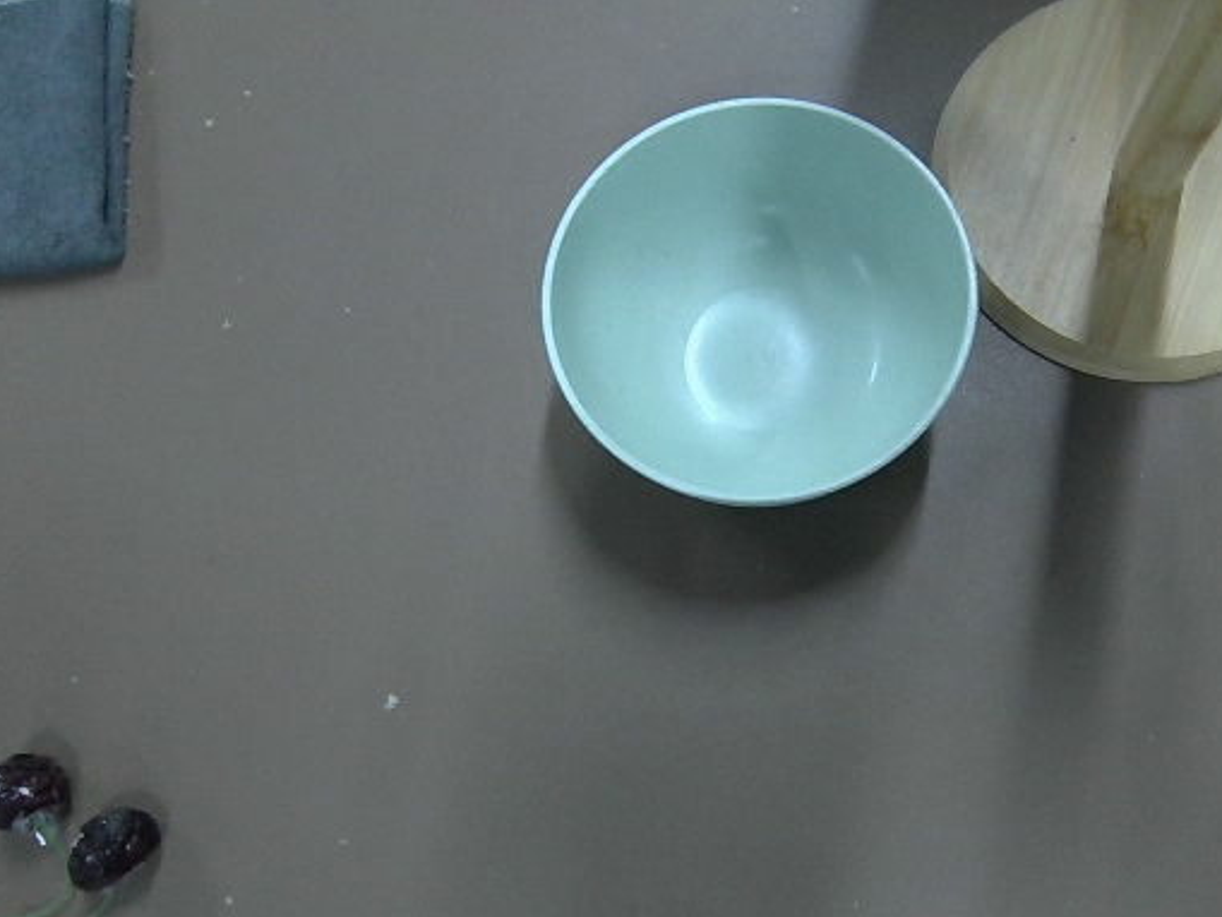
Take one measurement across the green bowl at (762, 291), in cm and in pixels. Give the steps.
Real size ≈ 13.3 cm
Edge pixels: (543, 301), (975, 301)
Size in pixels = 975 − 543 = 432 px
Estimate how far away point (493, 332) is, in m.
0.405
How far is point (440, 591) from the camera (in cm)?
38.7
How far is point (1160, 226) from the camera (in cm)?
38.1
